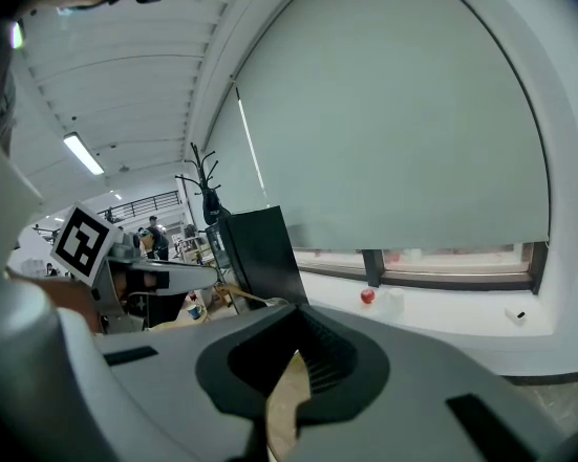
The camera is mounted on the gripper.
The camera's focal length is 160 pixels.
The scene depth at pixel (185, 316) is 107.3 centimetres.
Looking through the camera, pixel (285, 97) is about 89.8 centimetres away.
Measured point to point, pixel (276, 134) and pixel (398, 254) are 120.2 centimetres apart.
